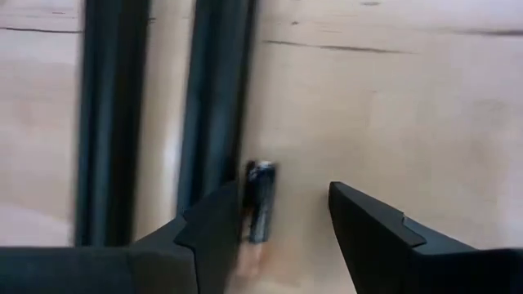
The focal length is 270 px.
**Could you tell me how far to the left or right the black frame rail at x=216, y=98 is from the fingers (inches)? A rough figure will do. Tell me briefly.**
Estimate: 1 inch to the left.

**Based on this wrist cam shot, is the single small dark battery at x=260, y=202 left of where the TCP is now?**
Yes.

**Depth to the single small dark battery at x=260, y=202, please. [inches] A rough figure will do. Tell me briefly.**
Around 4 inches.

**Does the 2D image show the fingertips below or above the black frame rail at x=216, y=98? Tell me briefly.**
In the 2D image, the fingertips are below the black frame rail at x=216, y=98.

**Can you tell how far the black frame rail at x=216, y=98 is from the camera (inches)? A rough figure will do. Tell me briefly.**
4 inches.

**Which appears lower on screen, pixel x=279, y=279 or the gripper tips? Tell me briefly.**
Pixel x=279, y=279 is lower in the 2D image.

